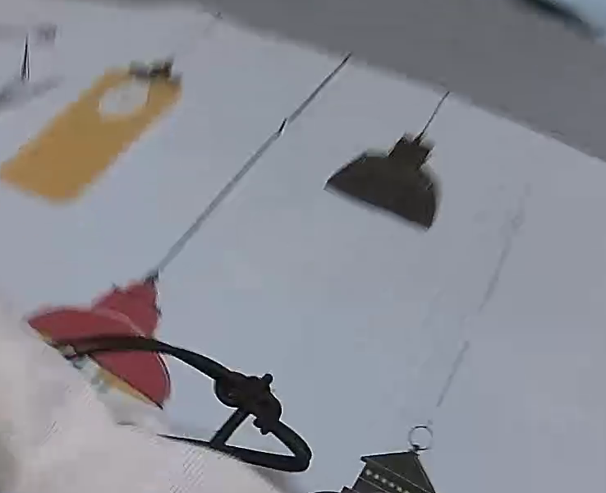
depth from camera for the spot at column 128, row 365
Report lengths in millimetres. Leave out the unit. 245
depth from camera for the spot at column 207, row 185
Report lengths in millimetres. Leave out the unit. 326
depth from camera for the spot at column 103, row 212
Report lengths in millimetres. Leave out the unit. 313
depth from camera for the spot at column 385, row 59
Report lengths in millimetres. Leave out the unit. 413
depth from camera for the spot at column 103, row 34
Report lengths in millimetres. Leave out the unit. 435
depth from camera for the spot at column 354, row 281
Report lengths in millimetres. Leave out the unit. 287
